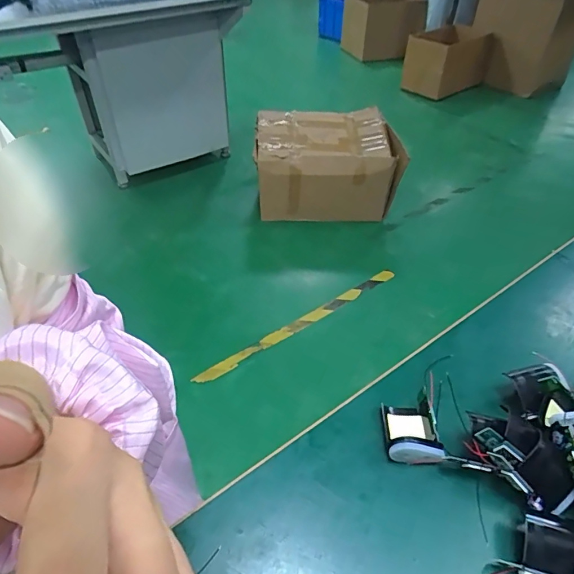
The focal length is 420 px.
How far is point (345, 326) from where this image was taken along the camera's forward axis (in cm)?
134.0

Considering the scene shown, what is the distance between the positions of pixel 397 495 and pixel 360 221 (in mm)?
1500

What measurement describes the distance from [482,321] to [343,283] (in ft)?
3.67

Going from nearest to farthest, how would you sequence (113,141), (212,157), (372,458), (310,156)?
(372,458) → (310,156) → (113,141) → (212,157)

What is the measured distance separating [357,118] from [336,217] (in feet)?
1.60

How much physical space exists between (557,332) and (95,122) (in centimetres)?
193.7

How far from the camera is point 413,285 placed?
4.544ft

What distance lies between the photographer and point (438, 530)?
0.26 m

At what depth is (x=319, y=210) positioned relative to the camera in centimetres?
164.9

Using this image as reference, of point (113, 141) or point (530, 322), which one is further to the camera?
point (113, 141)

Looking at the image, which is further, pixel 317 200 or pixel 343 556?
pixel 317 200

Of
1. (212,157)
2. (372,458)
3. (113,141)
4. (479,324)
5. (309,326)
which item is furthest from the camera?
(212,157)

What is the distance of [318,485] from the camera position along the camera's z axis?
0.889 ft

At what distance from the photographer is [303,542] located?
250 mm

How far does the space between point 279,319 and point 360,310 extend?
0.27 m

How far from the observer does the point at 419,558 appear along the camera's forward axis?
245 millimetres

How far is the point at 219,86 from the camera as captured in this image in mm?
1931

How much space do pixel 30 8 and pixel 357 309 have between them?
4.477 ft

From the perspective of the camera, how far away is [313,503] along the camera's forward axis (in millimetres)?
264

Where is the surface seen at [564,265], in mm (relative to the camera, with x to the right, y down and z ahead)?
(279, -21, 425)

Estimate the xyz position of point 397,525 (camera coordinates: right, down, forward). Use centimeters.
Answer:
(6.7, 14.5, 25.6)

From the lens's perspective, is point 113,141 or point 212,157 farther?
point 212,157

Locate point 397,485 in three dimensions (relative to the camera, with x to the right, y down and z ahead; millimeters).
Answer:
(72, 129, 274)
